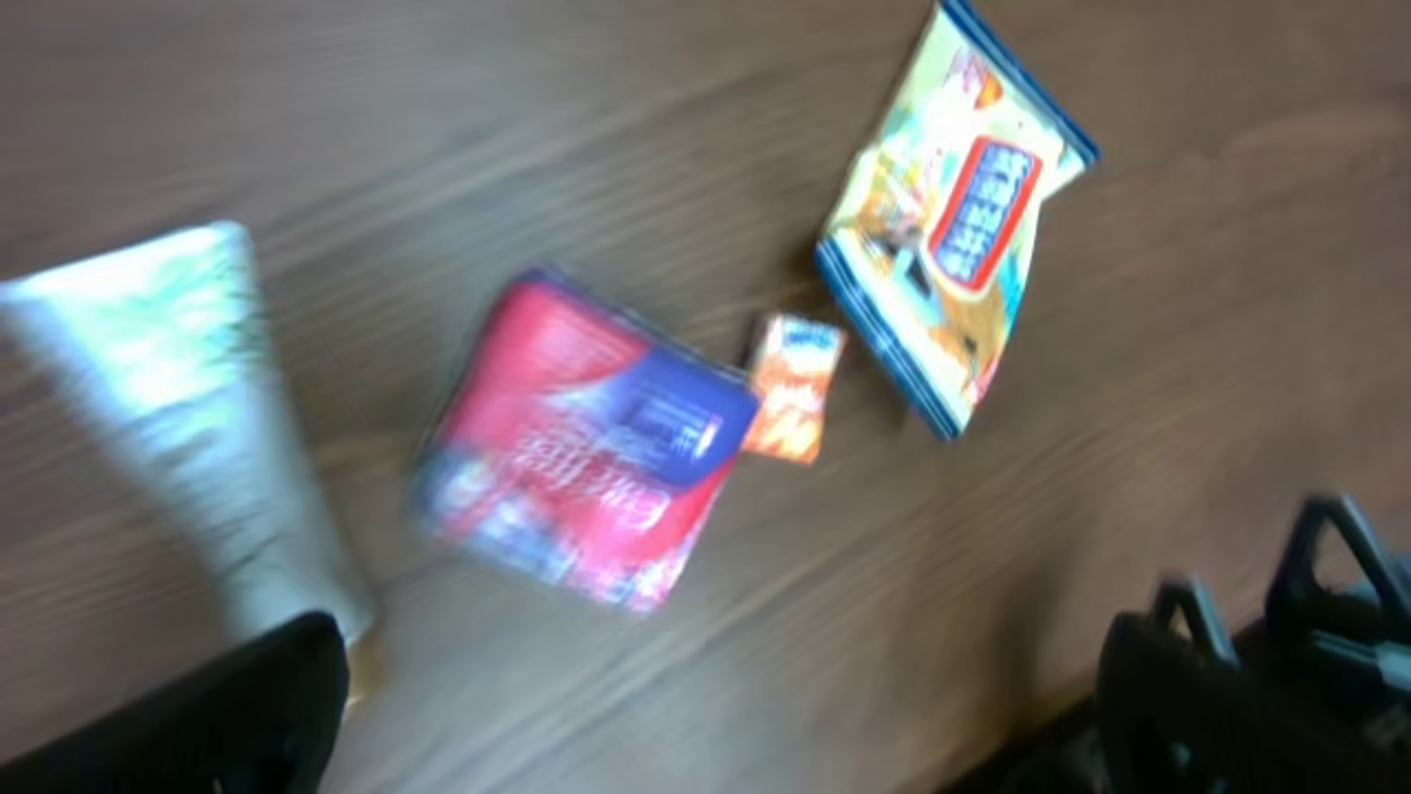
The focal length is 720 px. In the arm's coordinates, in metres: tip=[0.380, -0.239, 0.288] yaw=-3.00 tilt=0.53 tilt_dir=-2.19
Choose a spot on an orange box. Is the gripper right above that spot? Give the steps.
Orange box: at (801, 342)
Spot straight below the gripper: (501, 435)
Gap right in the picture ≈ 0.160 m
Gap up in the picture ≈ 0.042 m
Picture right, in the arm's axes = (cos(yaw), sin(yaw)) = (cos(-3.00), sin(-3.00)) = (-0.990, -0.141)
Picture up, in the arm's axes = (-sin(yaw), cos(yaw)) = (0.141, -0.990)
Move = gap right × picture right + gap up × picture up = 0.160 × (-0.990, -0.141) + 0.042 × (0.141, -0.990) = (-0.152, -0.064) m
Target = tip + move = (0.380, -0.239) + (-0.152, -0.064) = (0.228, -0.303) m
Length of the move = √((-0.152)² + (-0.064)²) = 0.165 m
Lined up (within 0.02 m)? 0.165 ≥ 0.02, so no
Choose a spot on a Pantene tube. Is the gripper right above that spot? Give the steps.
Pantene tube: at (139, 323)
Spot straight below the gripper: (501, 435)
Gap right in the picture ≈ -0.138 m
Gap up in the picture ≈ 0.047 m
Picture right, in the arm's axes = (cos(yaw), sin(yaw)) = (cos(-3.00), sin(-3.00)) = (-0.990, -0.141)
Picture up, in the arm's axes = (-sin(yaw), cos(yaw)) = (0.141, -0.990)
Move = gap right × picture right + gap up × picture up = -0.138 × (-0.990, -0.141) + 0.047 × (0.141, -0.990) = (0.143, -0.027) m
Target = tip + move = (0.380, -0.239) + (0.143, -0.027) = (0.523, -0.266) m
Length of the move = √(0.143² + (-0.027)²) = 0.146 m
Lined up (within 0.02 m)? 0.146 ≥ 0.02, so no
